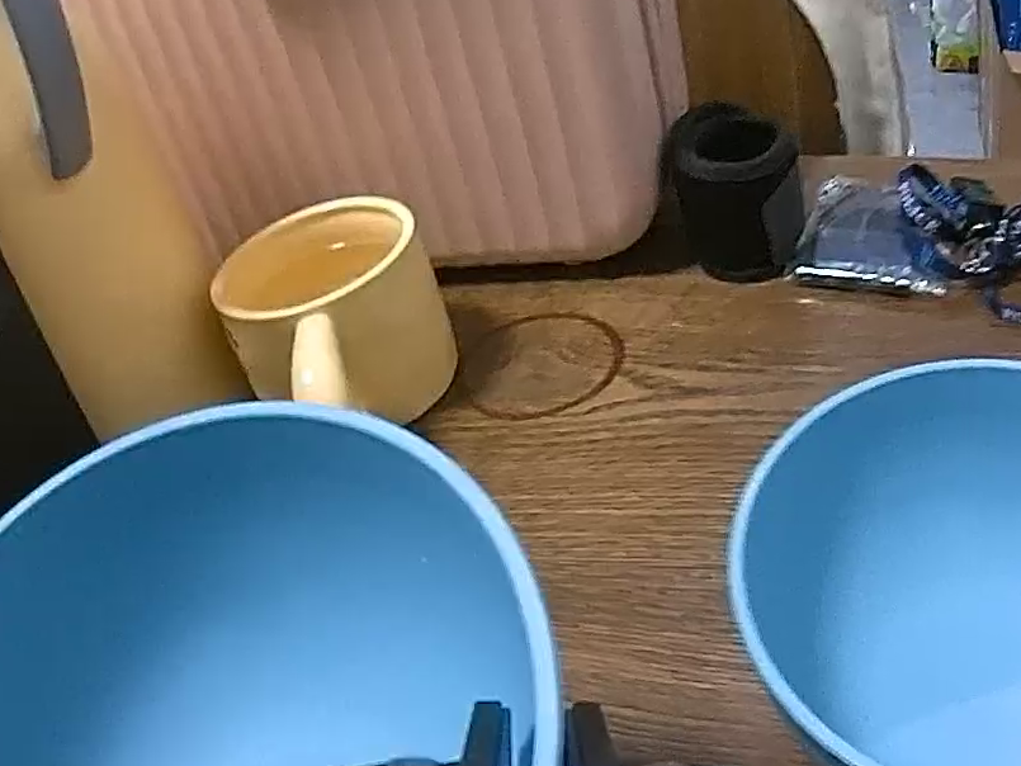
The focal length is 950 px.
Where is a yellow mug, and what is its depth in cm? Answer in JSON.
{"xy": [341, 312], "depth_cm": 36.8}
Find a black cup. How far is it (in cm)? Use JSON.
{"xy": [734, 185], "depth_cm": 40.4}
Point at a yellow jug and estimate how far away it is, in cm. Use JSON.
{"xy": [24, 135], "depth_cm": 30.1}
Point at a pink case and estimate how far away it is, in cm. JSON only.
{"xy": [379, 58], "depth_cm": 39.8}
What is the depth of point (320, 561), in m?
0.190
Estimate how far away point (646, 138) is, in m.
0.416
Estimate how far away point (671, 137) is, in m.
0.432
